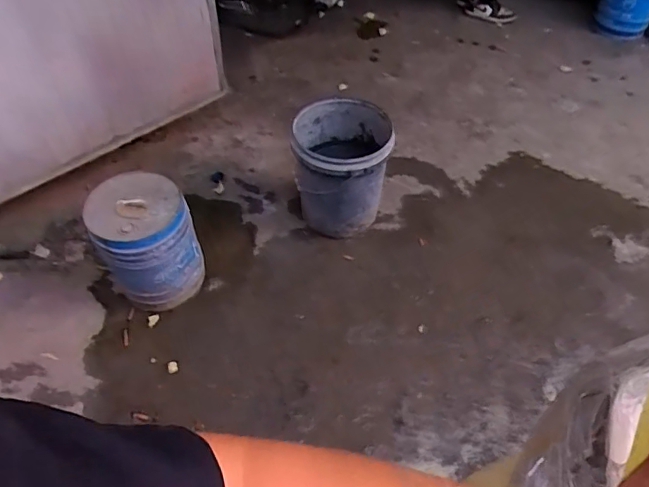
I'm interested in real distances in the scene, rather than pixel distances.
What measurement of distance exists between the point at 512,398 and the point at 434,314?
34.3 centimetres

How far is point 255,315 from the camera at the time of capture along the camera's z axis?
62.84 inches

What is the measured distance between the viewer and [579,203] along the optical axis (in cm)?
196.9

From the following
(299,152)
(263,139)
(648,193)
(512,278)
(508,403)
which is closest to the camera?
(508,403)

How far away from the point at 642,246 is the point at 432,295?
2.826ft

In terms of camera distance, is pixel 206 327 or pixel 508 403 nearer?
pixel 508 403

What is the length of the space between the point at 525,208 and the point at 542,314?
465 mm

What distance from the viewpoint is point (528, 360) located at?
59.05 inches

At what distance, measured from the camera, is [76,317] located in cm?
157.5

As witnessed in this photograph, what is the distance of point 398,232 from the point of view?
1.85m

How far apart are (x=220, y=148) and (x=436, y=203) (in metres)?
0.94

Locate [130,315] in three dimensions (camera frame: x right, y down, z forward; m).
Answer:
(-0.597, 0.221, 1.544)

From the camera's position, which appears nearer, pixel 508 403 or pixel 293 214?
pixel 508 403

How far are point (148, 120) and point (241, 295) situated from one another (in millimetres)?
776

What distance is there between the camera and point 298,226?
1810 millimetres

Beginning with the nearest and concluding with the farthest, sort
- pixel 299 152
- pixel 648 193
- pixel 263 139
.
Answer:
pixel 299 152
pixel 648 193
pixel 263 139

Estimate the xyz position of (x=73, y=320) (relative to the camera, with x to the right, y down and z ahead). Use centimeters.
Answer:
(-78.5, 24.1, 157.0)

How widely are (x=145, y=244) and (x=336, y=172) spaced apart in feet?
1.95

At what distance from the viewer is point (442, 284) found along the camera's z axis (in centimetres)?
169.8

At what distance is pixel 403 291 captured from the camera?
1.68 metres

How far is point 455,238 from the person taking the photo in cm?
182.7

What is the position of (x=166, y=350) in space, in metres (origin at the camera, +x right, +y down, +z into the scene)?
(-0.480, 0.325, 1.518)

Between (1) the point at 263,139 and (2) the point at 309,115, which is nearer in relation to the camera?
(2) the point at 309,115
